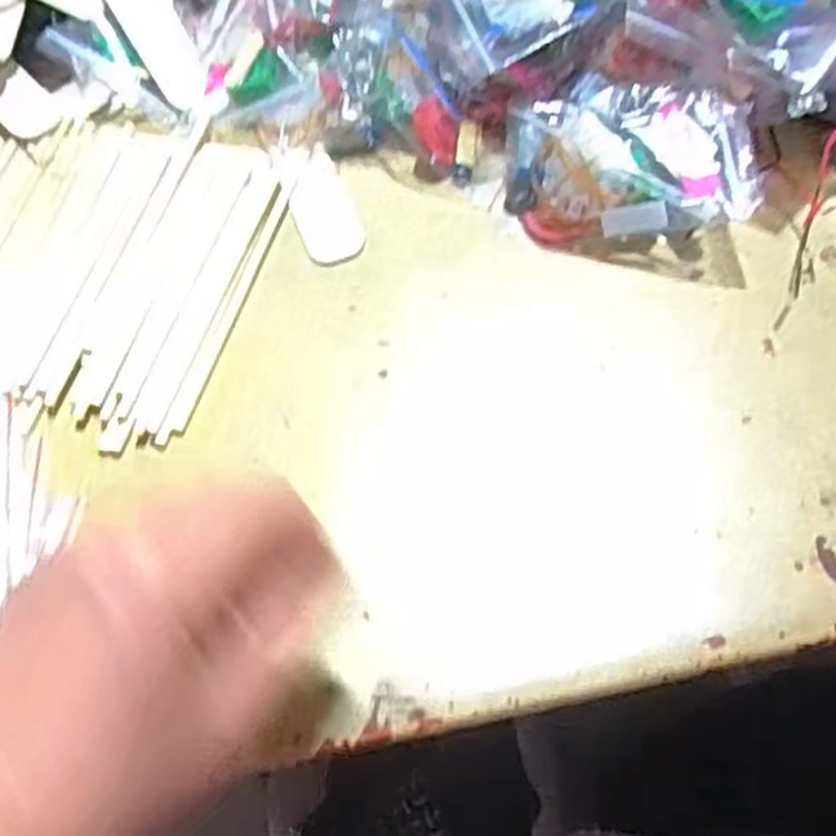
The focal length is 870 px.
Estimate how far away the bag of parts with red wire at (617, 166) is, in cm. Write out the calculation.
Opposite edges: (507, 141), (761, 180)
Actual span ~ 11.8 cm
Span in the image = sqrt((761 - 507)**2 + (180 - 141)**2) = 257 px
Distance = focal length * actual span / span in the image = 870 * 11.8 / 257 = 39.9 cm
